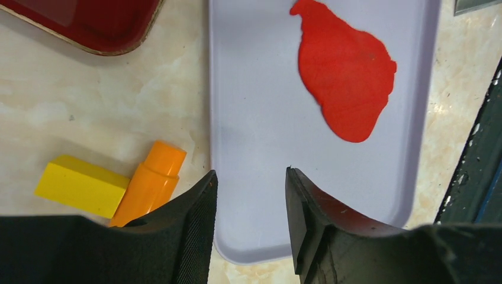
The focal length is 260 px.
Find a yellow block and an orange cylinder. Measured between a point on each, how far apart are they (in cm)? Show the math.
Yellow block: pixel (77, 183), depth ~ 17.0 cm
Orange cylinder: pixel (154, 180), depth ~ 18.2 cm
Offset in the image plane ~ 4.7 cm
Depth offset = 18.2 - 17.0 = 1.2 cm
Distance = sqrt(offset in the image plane**2 + depth offset**2) = sqrt(4.7**2 + 1.2**2) = 4.9 cm
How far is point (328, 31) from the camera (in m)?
0.227
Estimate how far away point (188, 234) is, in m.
0.080
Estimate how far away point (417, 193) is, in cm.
29.9
